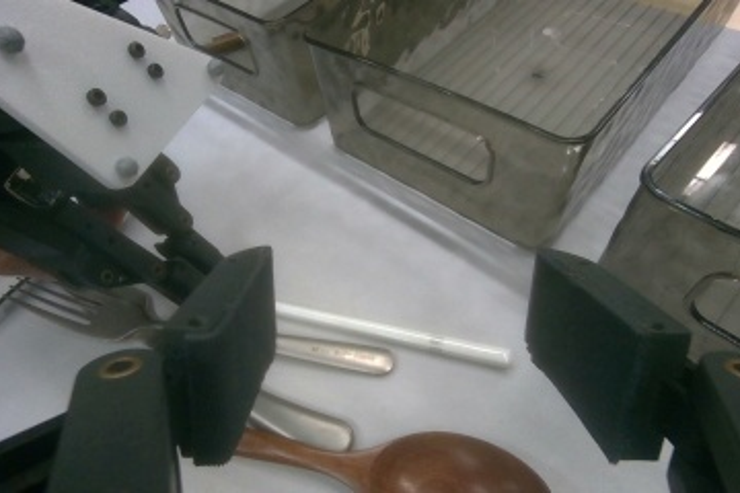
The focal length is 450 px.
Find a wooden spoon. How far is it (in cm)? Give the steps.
Pixel: (440, 465)
Edge pixels: (251, 459), (526, 464)
Span in the image = √((526 - 251)² + (464 - 459)²) = 275 px
Actual span ≈ 10.8 cm
Distance = focal length × actual span / span in the image = 450 × 10.8 / 275 = 17.7 cm
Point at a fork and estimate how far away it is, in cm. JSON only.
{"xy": [58, 302], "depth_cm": 23.4}
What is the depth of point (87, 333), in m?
0.227
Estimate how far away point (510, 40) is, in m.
0.330
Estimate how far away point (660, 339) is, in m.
0.066
